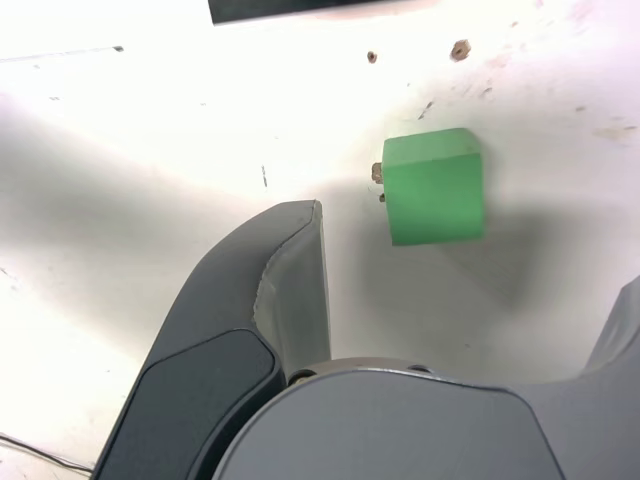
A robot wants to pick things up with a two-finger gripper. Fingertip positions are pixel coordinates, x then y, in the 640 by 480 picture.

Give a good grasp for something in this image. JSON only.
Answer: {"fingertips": [[365, 186], [497, 167]]}

